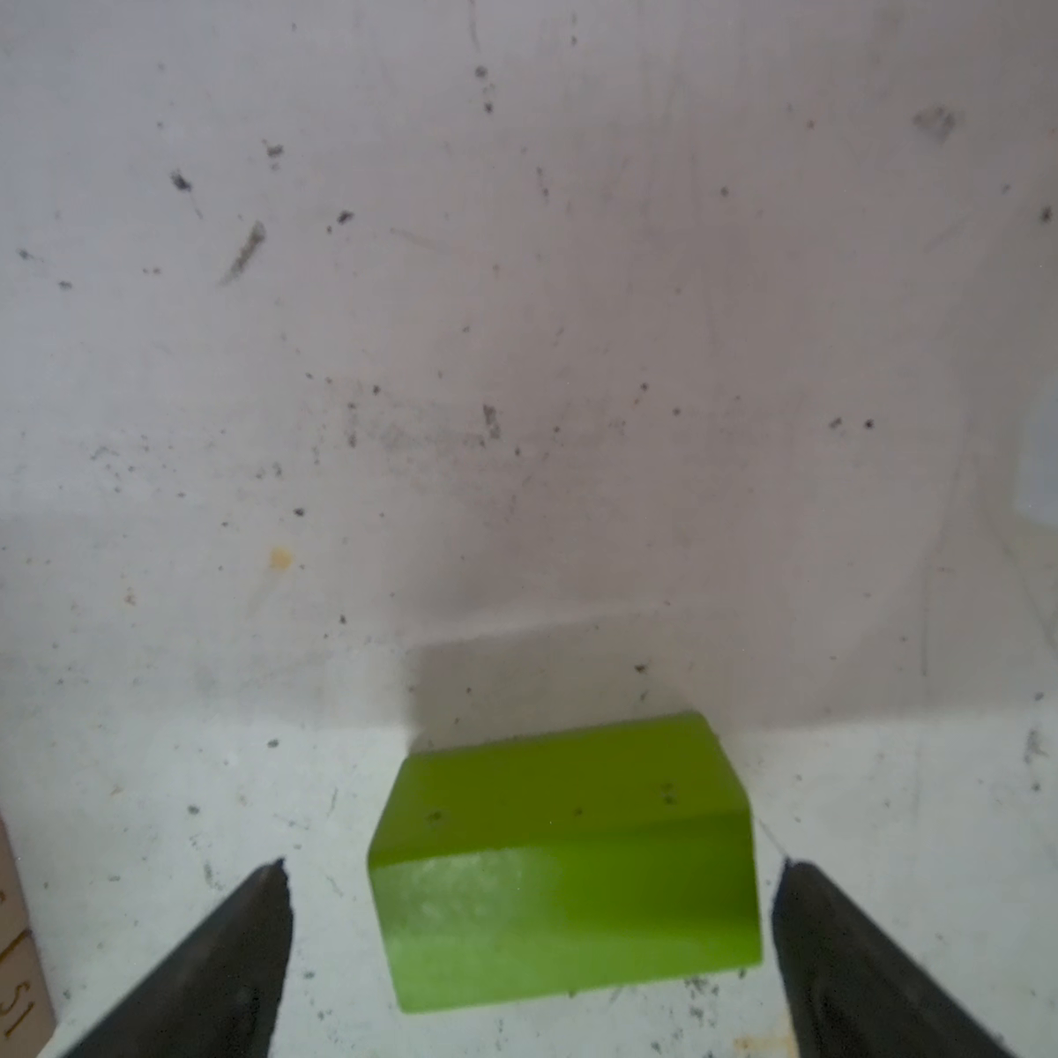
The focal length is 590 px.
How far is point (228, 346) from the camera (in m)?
0.105
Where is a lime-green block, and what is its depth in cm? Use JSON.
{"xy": [563, 860], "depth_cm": 9.1}
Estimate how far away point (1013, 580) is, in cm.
11.3
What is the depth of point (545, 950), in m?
0.094
